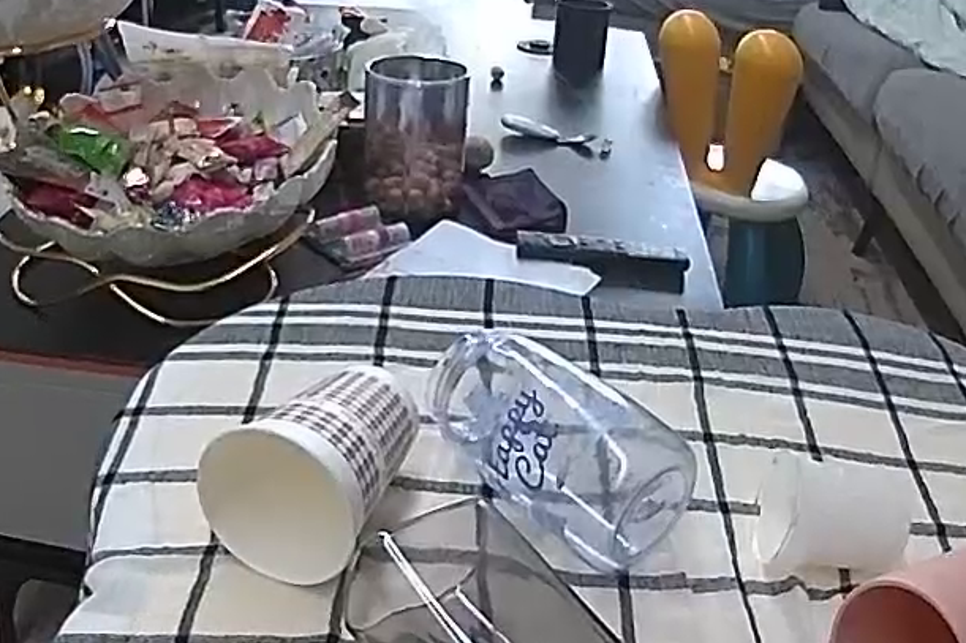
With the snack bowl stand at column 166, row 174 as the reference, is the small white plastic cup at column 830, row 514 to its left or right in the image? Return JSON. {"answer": "right"}
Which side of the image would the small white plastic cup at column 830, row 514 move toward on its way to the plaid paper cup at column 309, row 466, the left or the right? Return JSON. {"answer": "left"}
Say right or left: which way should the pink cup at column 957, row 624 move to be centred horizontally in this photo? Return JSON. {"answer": "left"}
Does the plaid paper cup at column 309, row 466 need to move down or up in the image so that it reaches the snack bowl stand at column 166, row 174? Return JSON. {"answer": "up"}
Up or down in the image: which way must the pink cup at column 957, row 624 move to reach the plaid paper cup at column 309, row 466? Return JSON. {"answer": "up"}
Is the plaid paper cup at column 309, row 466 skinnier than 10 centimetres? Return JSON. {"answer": true}
